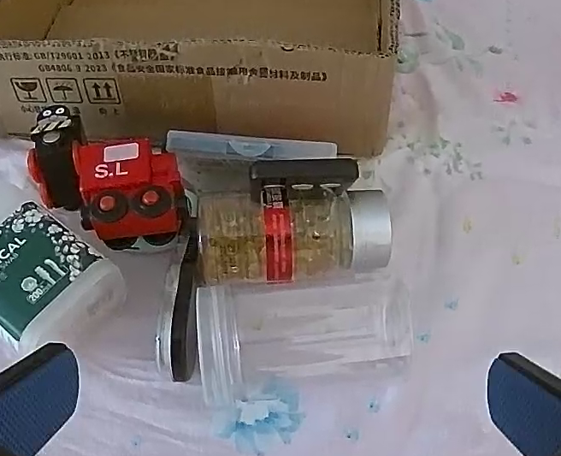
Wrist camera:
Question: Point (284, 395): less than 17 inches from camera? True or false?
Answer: true

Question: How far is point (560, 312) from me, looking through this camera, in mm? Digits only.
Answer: 308

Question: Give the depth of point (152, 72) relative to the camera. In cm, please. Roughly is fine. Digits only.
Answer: 33

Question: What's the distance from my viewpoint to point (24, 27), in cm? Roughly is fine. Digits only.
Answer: 39

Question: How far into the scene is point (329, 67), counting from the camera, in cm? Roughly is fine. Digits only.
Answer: 32

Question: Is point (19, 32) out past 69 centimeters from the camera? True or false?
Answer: false

